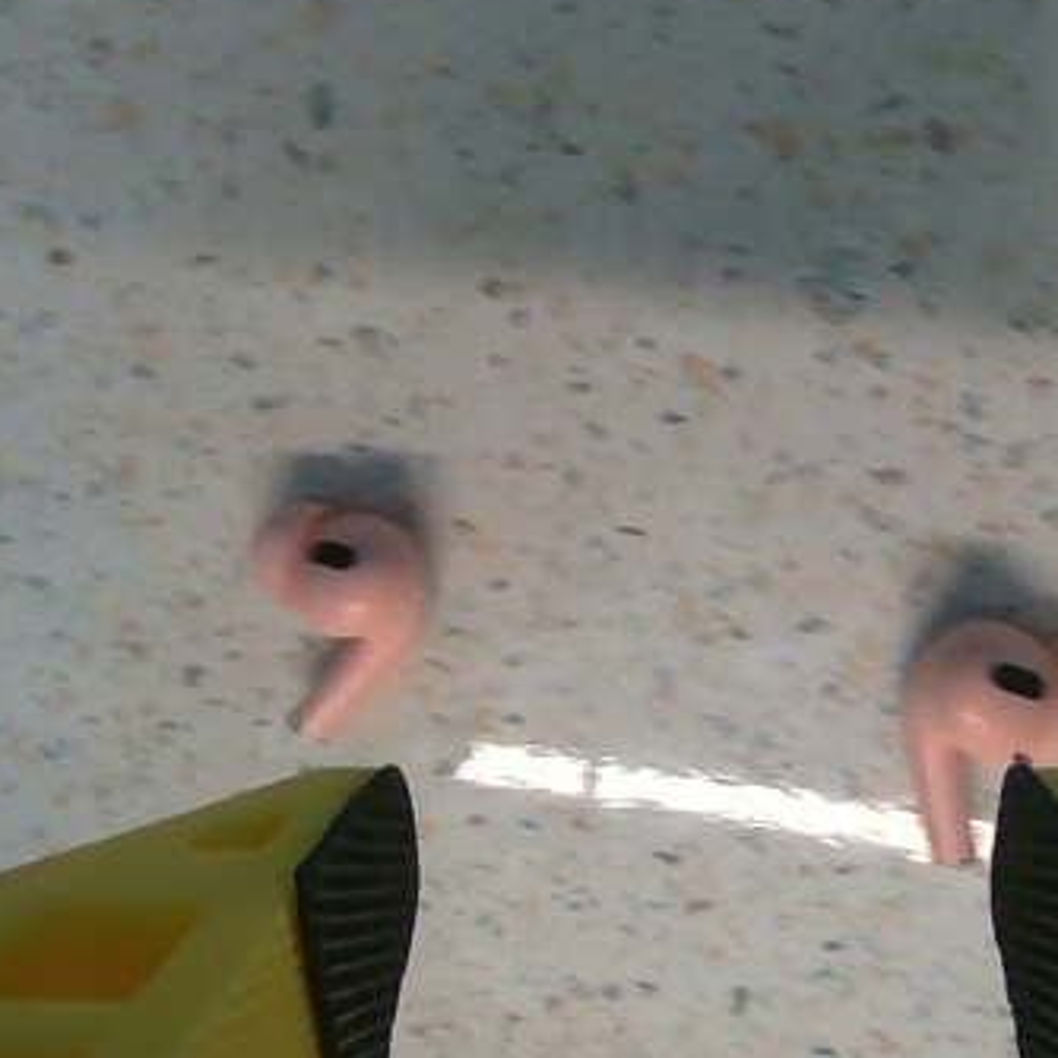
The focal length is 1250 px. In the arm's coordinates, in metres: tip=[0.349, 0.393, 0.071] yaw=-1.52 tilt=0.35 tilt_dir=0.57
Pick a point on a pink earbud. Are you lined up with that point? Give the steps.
Pink earbud: pixel (999, 692)
Spot straight below the gripper: (781, 585)
Offset right in the picture ≈ 0.025 m
Offset up in the picture ≈ -0.006 m
Picture right, in the arm's axes = (cos(yaw), sin(yaw)) = (cos(-1.52), sin(-1.52)) = (0.051, -0.999)
Picture up, in the arm's axes = (-sin(yaw), cos(yaw)) = (0.999, 0.051)
Move = offset right · picture right + offset up · picture up = 0.025 · (0.051, -0.999) + (-0.006) · (0.999, 0.051) = (-0.005, -0.025) m
Target = tip + move = (0.349, 0.393) + (-0.005, -0.025) = (0.344, 0.368) m
Length of the move = √((-0.005)² + (-0.025)²) = 0.025 m
Lined up (within 0.02 m)? 0.025 ≥ 0.02, so no
